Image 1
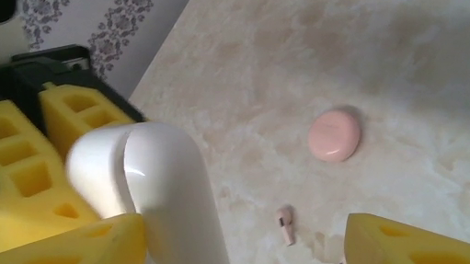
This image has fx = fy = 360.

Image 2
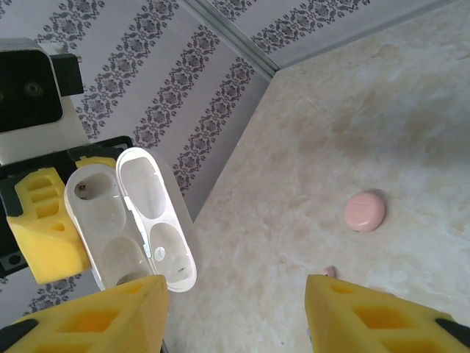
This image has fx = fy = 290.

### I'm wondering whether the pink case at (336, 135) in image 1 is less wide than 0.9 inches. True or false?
False

